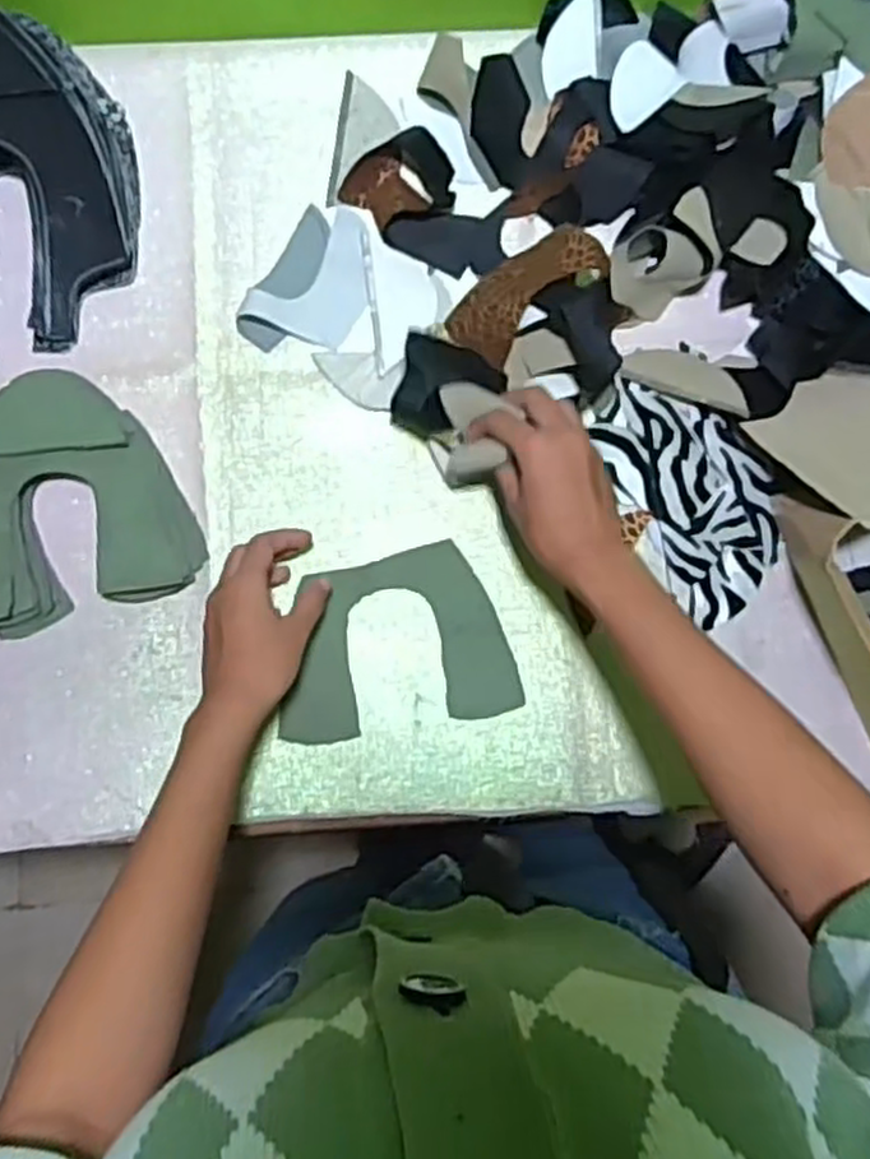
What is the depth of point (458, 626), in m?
0.668
